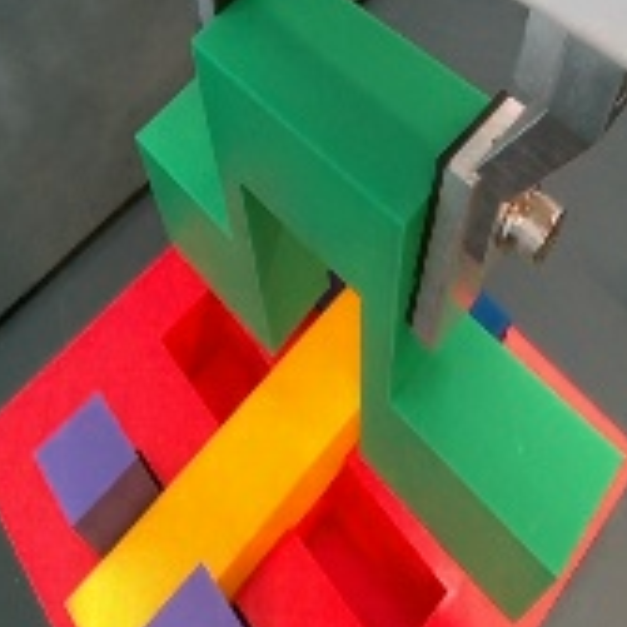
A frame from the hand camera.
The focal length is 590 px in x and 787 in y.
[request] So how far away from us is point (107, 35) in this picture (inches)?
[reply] 15.4 in
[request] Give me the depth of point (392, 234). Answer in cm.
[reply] 11.6 cm
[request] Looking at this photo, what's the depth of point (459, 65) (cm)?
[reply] 45.5 cm
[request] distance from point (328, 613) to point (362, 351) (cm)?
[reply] 12.6 cm
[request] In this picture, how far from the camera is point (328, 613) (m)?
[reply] 0.246 m
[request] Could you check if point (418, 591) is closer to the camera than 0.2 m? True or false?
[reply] false
